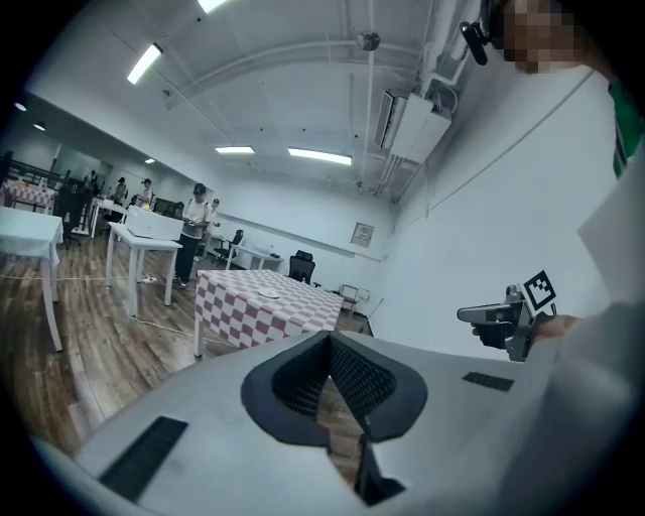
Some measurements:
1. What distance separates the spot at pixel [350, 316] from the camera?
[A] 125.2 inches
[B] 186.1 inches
A
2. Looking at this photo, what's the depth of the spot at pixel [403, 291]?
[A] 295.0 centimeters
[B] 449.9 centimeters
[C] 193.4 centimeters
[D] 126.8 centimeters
C
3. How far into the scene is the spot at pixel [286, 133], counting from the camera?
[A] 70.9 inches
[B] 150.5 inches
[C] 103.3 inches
C
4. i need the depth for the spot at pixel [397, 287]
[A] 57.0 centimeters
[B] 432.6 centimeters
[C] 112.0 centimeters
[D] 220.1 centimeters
D
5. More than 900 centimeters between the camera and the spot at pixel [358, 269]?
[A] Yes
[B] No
B
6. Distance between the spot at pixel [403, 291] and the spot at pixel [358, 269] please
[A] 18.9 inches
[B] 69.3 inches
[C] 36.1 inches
B
